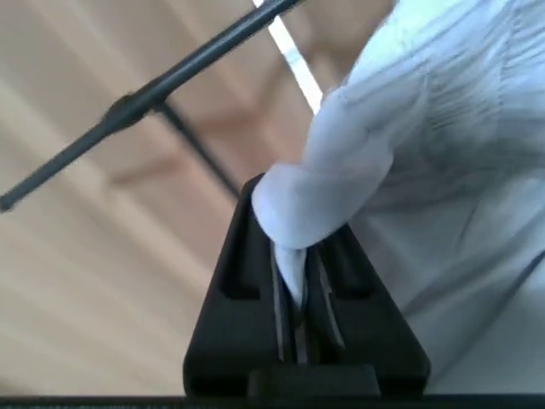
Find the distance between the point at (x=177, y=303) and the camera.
approx. 99.5 cm

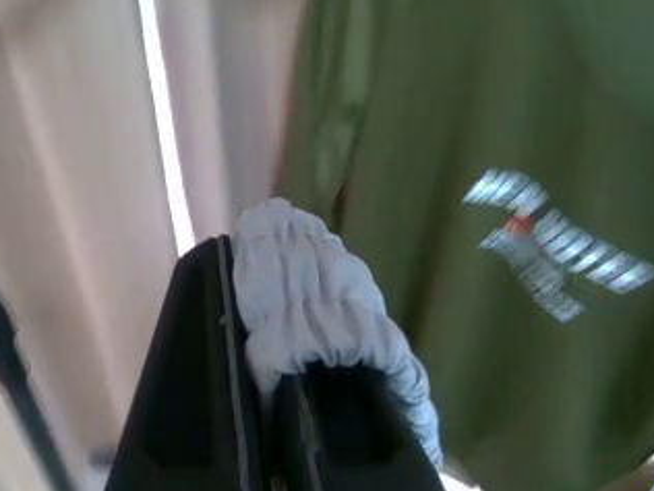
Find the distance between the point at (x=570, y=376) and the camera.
approx. 68.3 cm

